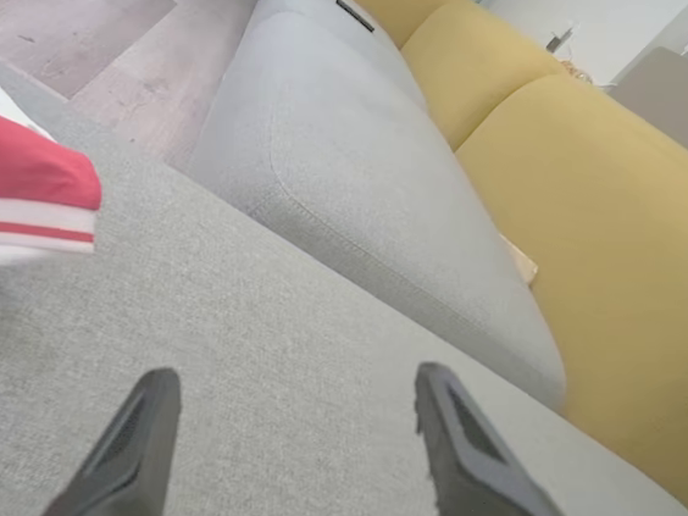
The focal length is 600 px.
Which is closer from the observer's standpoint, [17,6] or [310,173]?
[310,173]

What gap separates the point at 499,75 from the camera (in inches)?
72.17

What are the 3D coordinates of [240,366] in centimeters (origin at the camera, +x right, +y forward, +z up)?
(-5.2, 29.4, -5.5)

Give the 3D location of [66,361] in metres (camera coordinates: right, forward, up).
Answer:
(-0.111, 0.226, -0.041)

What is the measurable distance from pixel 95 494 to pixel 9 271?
0.204 meters

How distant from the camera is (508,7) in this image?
303.9 centimetres

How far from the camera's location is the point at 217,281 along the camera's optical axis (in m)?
0.343

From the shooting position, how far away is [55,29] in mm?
1408

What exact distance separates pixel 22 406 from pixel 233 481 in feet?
0.291

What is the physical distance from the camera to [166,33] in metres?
1.927

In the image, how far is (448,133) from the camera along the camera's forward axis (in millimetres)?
1862

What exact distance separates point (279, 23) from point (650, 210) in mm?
893

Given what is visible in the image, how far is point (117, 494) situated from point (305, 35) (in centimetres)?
135.0

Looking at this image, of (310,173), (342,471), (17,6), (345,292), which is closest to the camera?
(342,471)

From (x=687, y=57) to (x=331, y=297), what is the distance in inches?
67.09

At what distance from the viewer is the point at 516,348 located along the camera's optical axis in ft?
2.594

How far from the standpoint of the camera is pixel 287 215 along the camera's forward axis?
66.0 centimetres

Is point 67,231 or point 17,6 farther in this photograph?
point 17,6

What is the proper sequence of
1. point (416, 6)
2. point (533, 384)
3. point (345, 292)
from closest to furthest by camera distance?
point (345, 292) → point (533, 384) → point (416, 6)

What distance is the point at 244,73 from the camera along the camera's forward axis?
1.152 meters

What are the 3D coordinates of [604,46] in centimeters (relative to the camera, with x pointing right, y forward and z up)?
(85.0, 211.0, 68.7)

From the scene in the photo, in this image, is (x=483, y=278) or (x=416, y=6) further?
(x=416, y=6)

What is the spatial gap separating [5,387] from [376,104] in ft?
3.367
